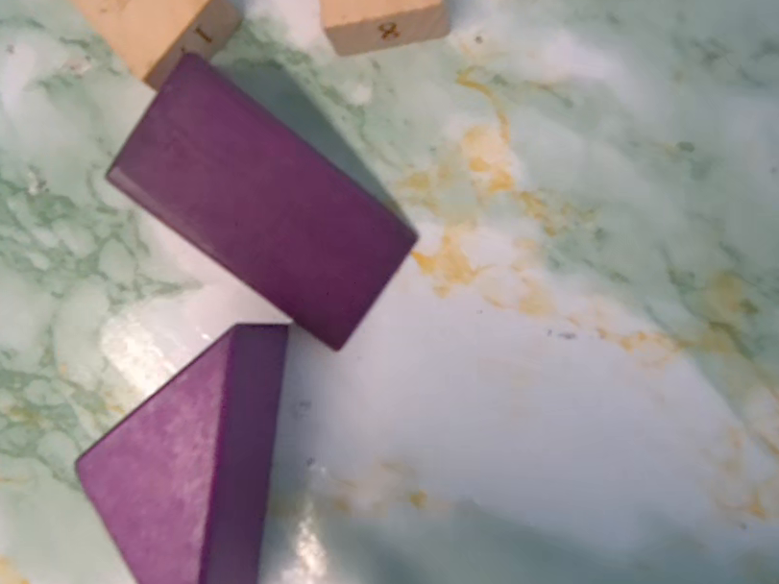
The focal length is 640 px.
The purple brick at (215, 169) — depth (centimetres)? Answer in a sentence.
The camera sees the purple brick at (215, 169) at a depth of 13.0 cm.

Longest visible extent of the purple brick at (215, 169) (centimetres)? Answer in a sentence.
The actual length of the purple brick at (215, 169) is close to 5.8 cm.

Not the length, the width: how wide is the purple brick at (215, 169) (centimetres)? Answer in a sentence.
The true width of the purple brick at (215, 169) is 2.9 cm.

